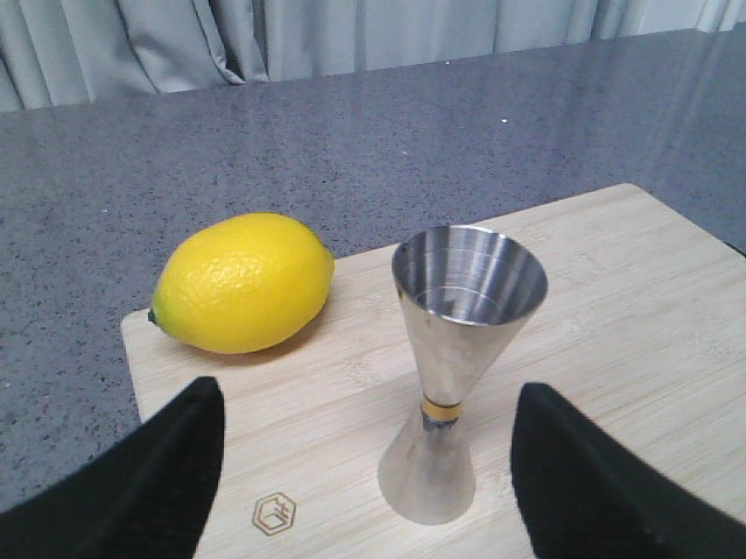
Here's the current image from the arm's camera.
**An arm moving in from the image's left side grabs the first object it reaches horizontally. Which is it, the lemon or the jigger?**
the lemon

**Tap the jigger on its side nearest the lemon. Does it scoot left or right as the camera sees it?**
right

